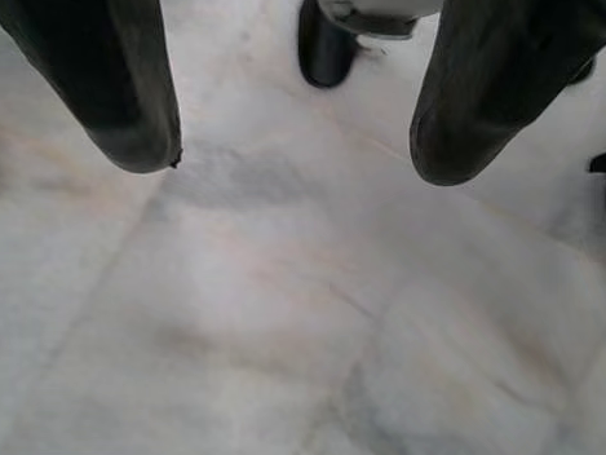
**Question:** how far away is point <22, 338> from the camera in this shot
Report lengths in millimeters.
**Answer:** 631

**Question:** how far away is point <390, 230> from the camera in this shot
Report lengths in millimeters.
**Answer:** 657

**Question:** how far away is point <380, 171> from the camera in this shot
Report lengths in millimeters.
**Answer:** 644

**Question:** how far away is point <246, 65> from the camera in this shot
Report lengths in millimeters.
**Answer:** 619

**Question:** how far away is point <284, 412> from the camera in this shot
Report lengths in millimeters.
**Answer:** 658

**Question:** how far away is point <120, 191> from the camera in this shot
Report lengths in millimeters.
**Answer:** 629

